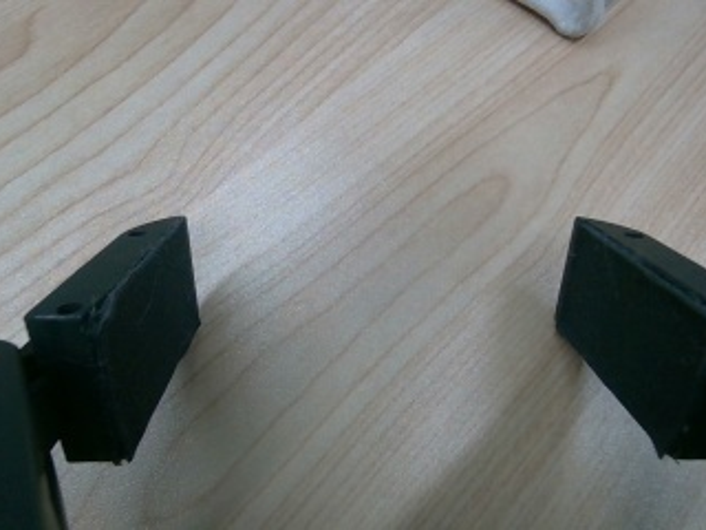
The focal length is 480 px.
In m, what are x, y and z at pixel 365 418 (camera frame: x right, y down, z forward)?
(0.003, 0.033, 0.103)

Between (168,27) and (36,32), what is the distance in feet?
0.130

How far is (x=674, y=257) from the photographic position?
81 millimetres

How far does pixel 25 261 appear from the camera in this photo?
115 mm

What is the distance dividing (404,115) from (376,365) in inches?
2.77

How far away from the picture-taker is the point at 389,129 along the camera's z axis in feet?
0.436

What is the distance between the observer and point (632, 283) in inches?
3.20

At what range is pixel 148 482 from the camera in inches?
3.82

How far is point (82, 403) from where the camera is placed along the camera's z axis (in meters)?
0.066

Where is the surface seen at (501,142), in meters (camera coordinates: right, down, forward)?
(0.041, -0.034, 0.132)

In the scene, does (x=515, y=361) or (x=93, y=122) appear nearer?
(x=515, y=361)

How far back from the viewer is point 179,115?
13.3cm

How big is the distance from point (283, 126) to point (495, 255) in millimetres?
66

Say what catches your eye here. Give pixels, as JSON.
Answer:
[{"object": "bag", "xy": [570, 12]}]

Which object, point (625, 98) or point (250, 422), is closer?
point (250, 422)

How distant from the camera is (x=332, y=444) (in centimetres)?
10.1

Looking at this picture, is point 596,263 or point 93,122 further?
point 93,122

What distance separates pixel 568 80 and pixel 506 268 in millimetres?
65
